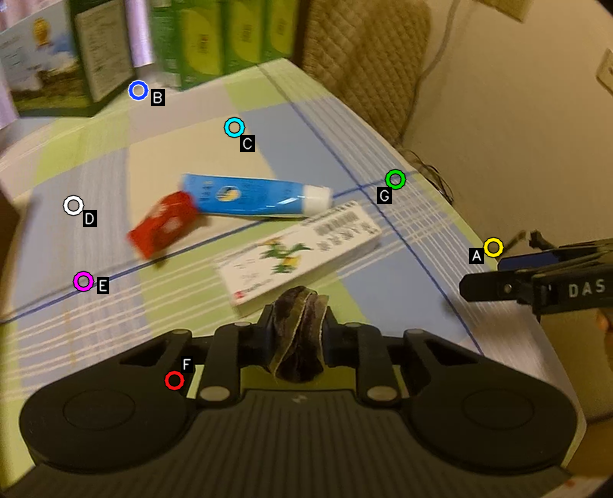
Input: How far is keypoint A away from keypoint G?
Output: 24.2 inches
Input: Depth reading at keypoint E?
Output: 7.5 inches
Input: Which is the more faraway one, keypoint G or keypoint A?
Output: keypoint A
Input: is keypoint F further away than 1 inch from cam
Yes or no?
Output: yes
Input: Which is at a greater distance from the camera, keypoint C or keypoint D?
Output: keypoint C
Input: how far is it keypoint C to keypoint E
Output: 9.3 inches
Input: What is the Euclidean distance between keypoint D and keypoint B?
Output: 9.8 inches
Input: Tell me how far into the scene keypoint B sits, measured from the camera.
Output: 14.3 inches
